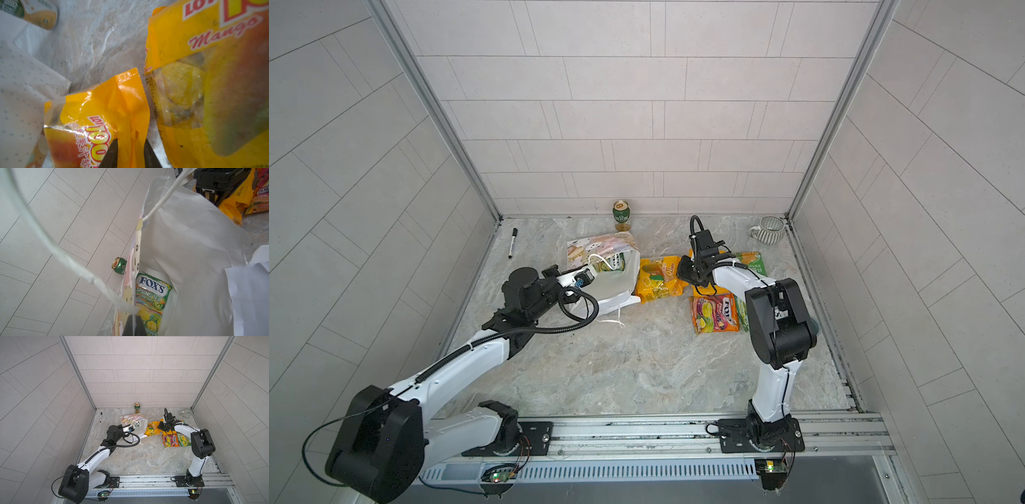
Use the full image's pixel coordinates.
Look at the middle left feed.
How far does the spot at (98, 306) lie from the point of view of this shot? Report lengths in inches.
19.6 in
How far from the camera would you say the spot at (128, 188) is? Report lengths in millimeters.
554 mm
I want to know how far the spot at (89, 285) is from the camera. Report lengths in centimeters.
47.5 cm
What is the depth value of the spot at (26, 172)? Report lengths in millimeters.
360 mm
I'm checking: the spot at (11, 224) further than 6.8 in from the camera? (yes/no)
yes
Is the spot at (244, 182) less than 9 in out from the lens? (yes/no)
no
